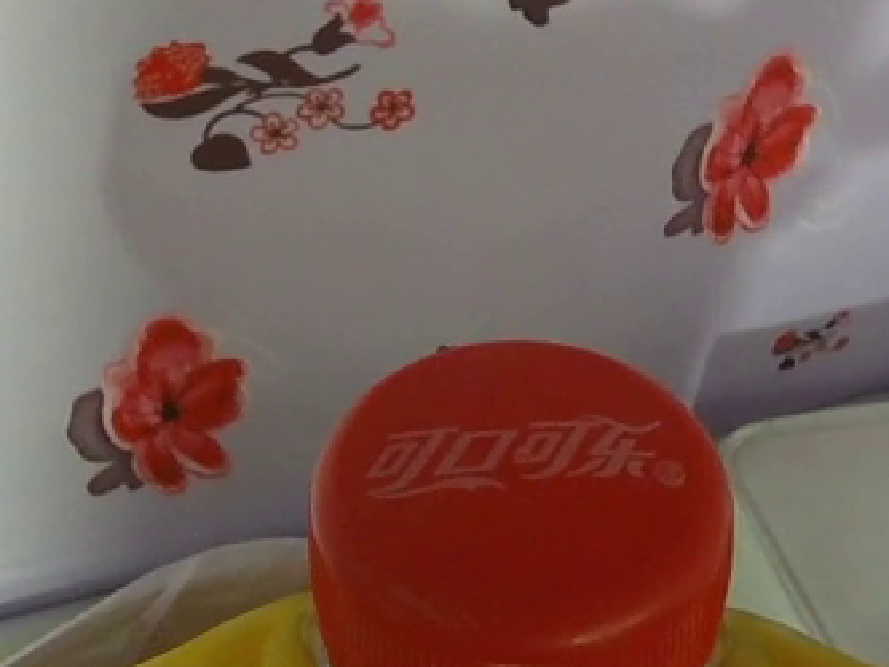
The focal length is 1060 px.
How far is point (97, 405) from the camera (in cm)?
50.7
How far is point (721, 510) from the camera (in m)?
0.073
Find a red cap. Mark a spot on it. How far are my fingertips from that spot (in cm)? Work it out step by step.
Where the fingertips would meet: at (512, 607), depth ≈ 9.5 cm
Red cap: at (520, 507), depth ≈ 7.2 cm
Ahead = object depth − fingertip depth = 7.2 − 9.5 = -2.3 cm
Right of the fingertips ≈ 0.0 cm
Down from the fingertips ≈ -1.4 cm
Straight-line distance = √(ahead² + right² + down²) = √((-2.3)² + 0.0² + (-1.4)²) = 2.7 cm
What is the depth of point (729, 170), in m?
0.583
